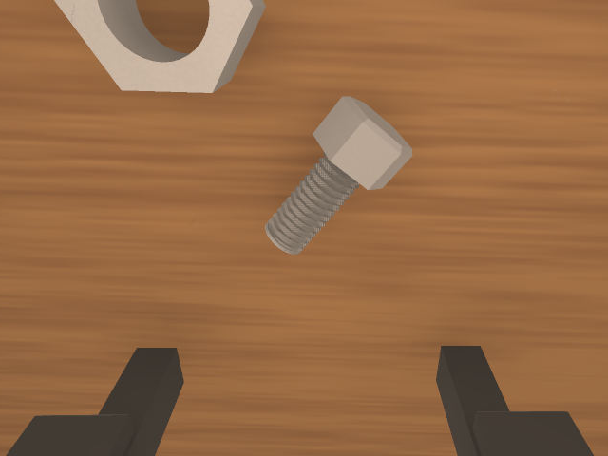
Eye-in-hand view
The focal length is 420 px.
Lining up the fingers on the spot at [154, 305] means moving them 49 mm to the left and 15 mm up.
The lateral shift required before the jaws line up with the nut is 29 mm to the left.
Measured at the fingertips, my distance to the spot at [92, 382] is 80 mm.
